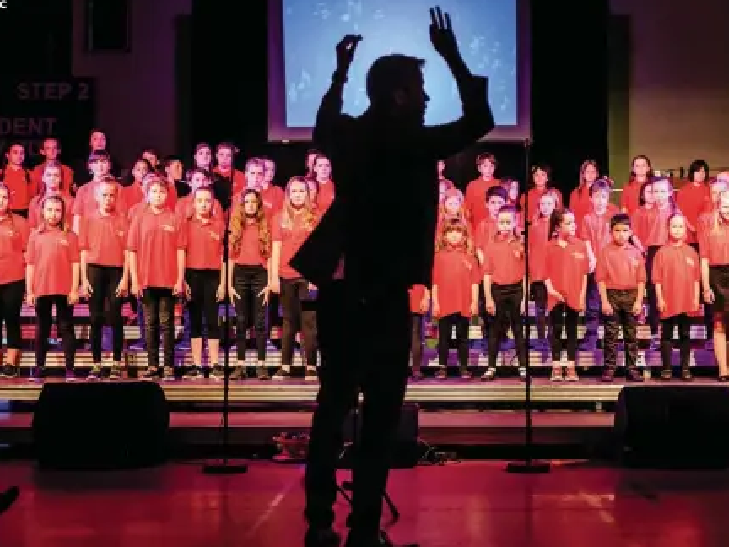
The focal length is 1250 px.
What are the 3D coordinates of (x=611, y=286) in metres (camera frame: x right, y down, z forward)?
(1.99, 0.10, 10.00)

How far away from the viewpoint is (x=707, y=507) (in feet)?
19.5

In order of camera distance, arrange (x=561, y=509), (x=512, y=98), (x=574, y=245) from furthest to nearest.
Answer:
(x=512, y=98), (x=574, y=245), (x=561, y=509)

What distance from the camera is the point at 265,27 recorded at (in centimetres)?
1371

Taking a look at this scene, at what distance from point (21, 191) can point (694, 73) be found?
7.82 metres

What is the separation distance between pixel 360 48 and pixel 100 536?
8.64 meters

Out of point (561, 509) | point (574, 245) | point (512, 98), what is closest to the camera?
point (561, 509)

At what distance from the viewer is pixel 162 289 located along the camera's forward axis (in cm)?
986

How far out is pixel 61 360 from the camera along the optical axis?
1060cm

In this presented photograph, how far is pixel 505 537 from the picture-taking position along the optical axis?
5.19 metres

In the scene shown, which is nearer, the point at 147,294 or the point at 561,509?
the point at 561,509

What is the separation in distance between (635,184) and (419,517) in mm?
6505

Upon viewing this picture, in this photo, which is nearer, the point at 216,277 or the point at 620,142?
the point at 216,277

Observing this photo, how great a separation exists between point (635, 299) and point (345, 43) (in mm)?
5922

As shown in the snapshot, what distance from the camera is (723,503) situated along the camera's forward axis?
19.9 ft

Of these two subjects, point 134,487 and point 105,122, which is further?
point 105,122

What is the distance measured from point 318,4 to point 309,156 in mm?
3138

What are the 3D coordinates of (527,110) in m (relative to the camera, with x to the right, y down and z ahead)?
(1.75, -1.75, 13.33)

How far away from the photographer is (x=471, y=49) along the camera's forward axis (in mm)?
13240

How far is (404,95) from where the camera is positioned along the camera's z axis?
4.46m

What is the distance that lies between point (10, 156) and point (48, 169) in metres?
1.08

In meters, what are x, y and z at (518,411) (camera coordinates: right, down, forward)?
(1.17, 1.04, 9.45)

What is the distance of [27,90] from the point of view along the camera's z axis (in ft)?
45.5
